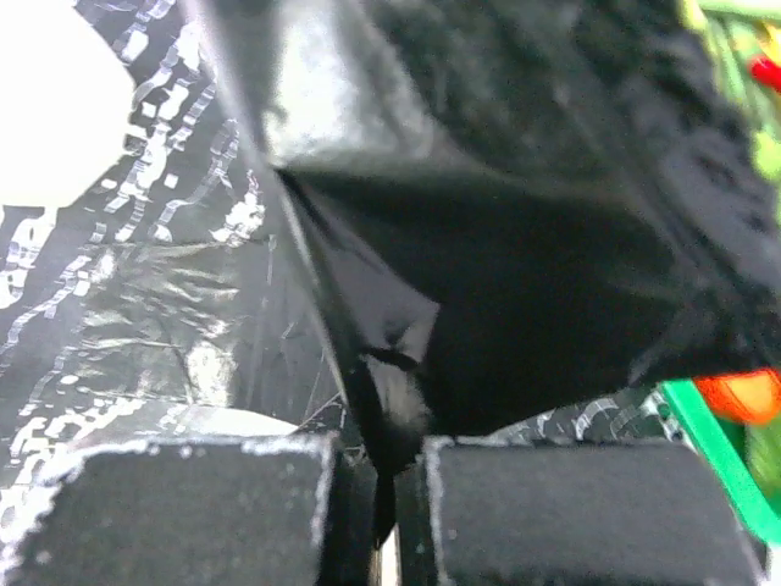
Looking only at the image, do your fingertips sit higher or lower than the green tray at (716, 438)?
higher
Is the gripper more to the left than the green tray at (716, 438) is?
yes
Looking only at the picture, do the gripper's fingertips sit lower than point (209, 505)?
no
